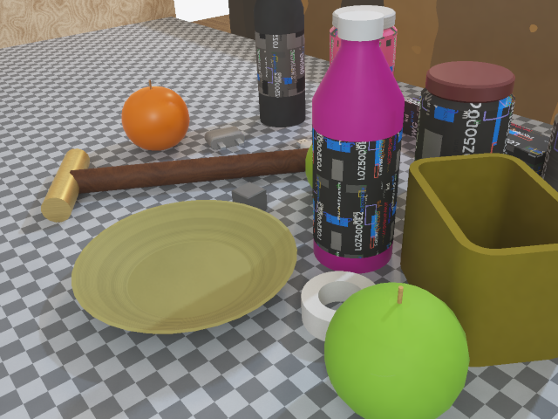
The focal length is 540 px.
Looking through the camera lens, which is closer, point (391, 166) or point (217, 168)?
point (391, 166)

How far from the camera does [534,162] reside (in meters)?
0.509

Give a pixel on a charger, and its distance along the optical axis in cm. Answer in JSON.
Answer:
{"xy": [224, 138], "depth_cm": 63.8}

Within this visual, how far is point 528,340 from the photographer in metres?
0.336

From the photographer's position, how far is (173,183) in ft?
1.841

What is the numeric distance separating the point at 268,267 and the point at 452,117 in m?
0.195

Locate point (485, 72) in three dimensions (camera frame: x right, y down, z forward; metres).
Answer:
(0.175, -0.116, 0.462)

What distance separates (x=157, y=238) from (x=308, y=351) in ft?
0.582

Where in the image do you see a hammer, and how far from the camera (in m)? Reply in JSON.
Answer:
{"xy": [158, 175], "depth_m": 0.552}

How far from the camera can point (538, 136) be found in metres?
0.540

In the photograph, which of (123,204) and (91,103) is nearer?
(123,204)

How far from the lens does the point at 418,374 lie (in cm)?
26.9

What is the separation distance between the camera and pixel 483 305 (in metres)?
0.318

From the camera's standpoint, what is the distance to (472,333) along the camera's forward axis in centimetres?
33.1

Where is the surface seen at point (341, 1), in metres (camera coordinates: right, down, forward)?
(0.126, -0.421, 1.104)

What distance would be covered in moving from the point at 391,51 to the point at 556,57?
1.202 feet

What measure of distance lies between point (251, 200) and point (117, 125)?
30.9cm

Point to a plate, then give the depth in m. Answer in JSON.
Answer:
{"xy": [184, 266], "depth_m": 0.440}

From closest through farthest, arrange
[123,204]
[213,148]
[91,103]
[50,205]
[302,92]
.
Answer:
[50,205] → [123,204] → [213,148] → [302,92] → [91,103]

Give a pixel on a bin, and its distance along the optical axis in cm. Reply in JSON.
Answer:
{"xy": [474, 277], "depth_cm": 31.1}

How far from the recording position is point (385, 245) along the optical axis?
0.427 m
